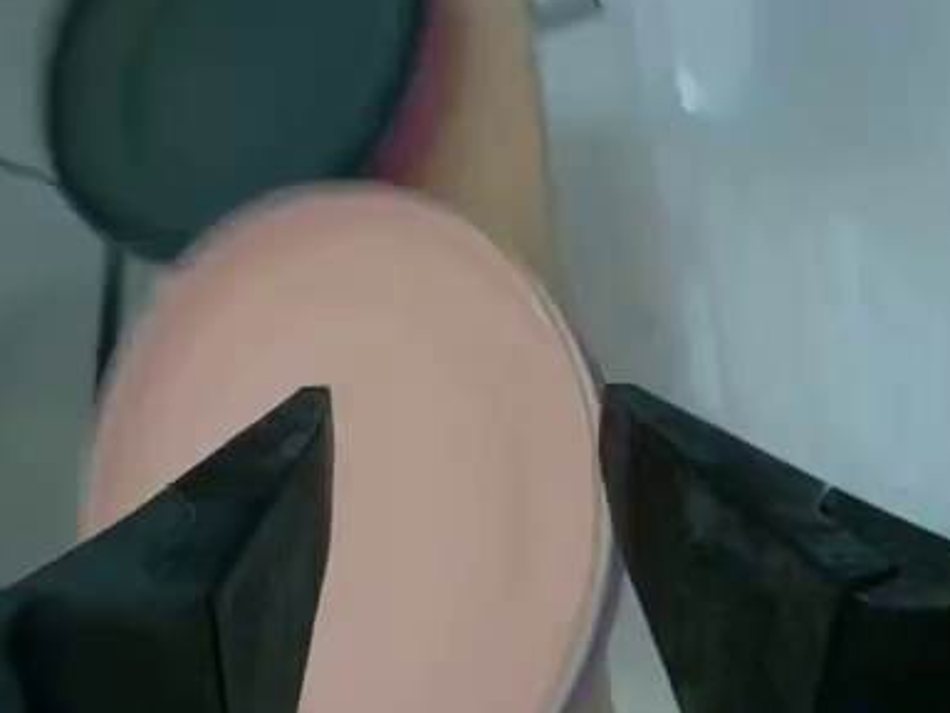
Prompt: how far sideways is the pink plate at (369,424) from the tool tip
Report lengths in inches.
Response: It's 0.9 inches to the left.

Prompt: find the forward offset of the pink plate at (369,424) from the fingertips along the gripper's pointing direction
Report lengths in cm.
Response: About 16.1 centimeters along the axis.

